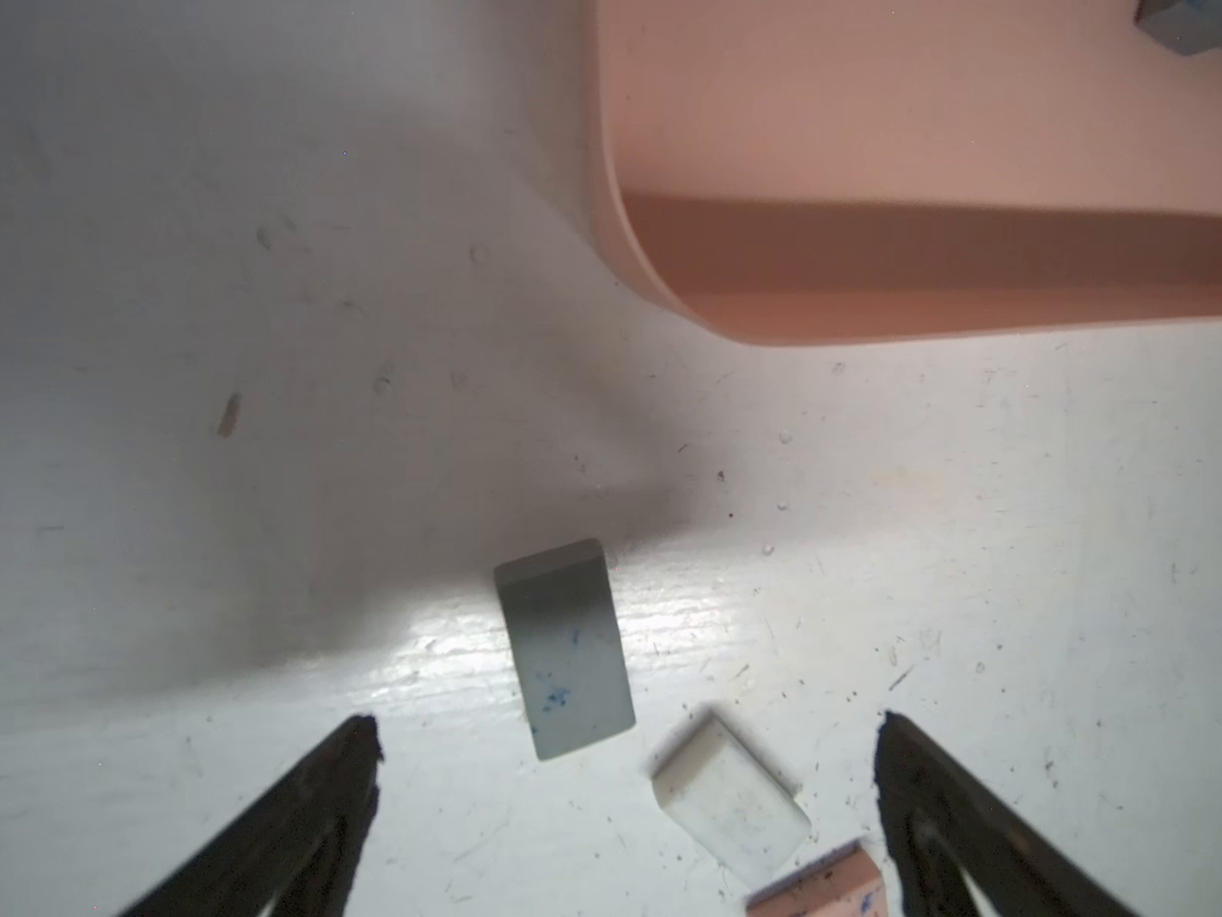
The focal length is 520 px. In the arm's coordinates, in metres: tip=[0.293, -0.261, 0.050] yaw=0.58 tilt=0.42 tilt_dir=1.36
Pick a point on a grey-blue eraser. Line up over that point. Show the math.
Grey-blue eraser: pixel (572, 646)
Spot straight below the gripper: (588, 659)
Gap right in the picture ≈ -0.004 m
Gap up in the picture ≈ 0.004 m
Picture right, in the arm's axes = (cos(yaw), sin(yaw)) = (cos(0.58), sin(0.58)) = (0.836, 0.548)
Picture up, in the arm's axes = (-sin(yaw), cos(yaw)) = (-0.548, 0.836)
Move = gap right * picture right + gap up * picture up = -0.004 * (0.836, 0.548) + 0.004 * (-0.548, 0.836) = (-0.006, 0.001) m
New position = tip + move = (0.293, -0.261) + (-0.006, 0.001) = (0.287, -0.260) m
Distance to move = sqrt((-0.006)^2 + 0.001^2) = 0.006 m
Lined up already (within 0.02 m)? 0.006 < 0.02, so yes
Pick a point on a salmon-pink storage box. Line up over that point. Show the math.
Salmon-pink storage box: pixel (922, 198)
Spot straight below the gripper: (588, 659)
Gap right in the picture ≈ 0.086 m
Gap up in the picture ≈ 0.100 m
Picture right, in the arm's axes = (cos(yaw), sin(yaw)) = (cos(0.58), sin(0.58)) = (0.836, 0.548)
Picture up, in the arm's axes = (-sin(yaw), cos(yaw)) = (-0.548, 0.836)
Move = gap right * picture right + gap up * picture up = 0.086 * (0.836, 0.548) + 0.100 * (-0.548, 0.836) = (0.017, 0.131) m
New position = tip + move = (0.293, -0.261) + (0.017, 0.131) = (0.310, -0.130) m
Distance to move = sqrt(0.017^2 + 0.131^2) = 0.132 m
Lined up already (within 0.02 m)? 0.132 >= 0.02, so no
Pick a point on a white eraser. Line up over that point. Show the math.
White eraser: pixel (728, 793)
Spot straight below the gripper: (588, 659)
Gap right in the picture ≈ 0.038 m
Gap up in the picture ≈ -0.043 m
Picture right, in the arm's axes = (cos(yaw), sin(yaw)) = (cos(0.58), sin(0.58)) = (0.836, 0.548)
Picture up, in the arm's axes = (-sin(yaw), cos(yaw)) = (-0.548, 0.836)
Move = gap right * picture right + gap up * picture up = 0.038 * (0.836, 0.548) + (-0.043) * (-0.548, 0.836) = (0.055, -0.015) m
New position = tip + move = (0.293, -0.261) + (0.055, -0.015) = (0.348, -0.276) m
Distance to move = sqrt(0.055^2 + (-0.015)^2) = 0.057 m
Lined up already (within 0.02 m)? 0.057 >= 0.02, so no
